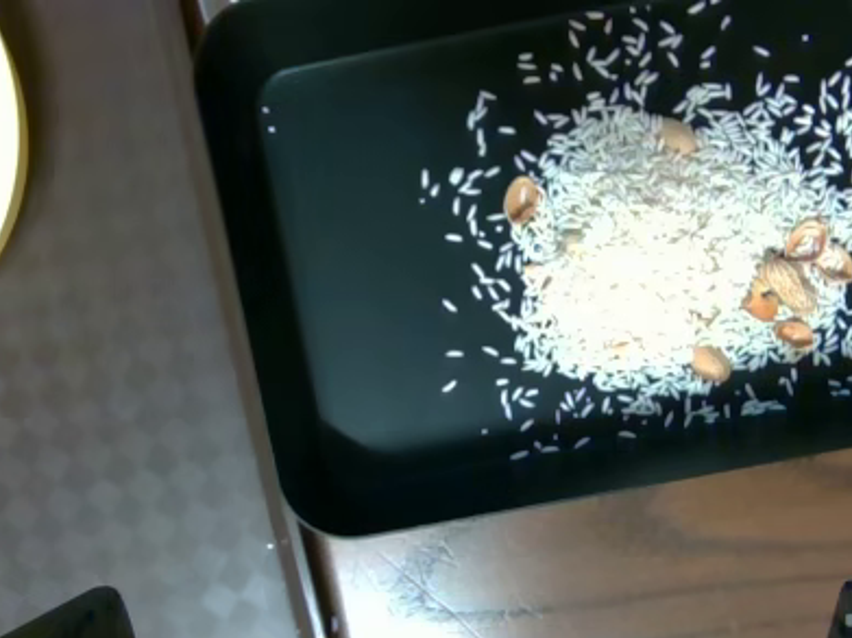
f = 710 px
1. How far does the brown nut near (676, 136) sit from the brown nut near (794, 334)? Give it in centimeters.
9.1 cm
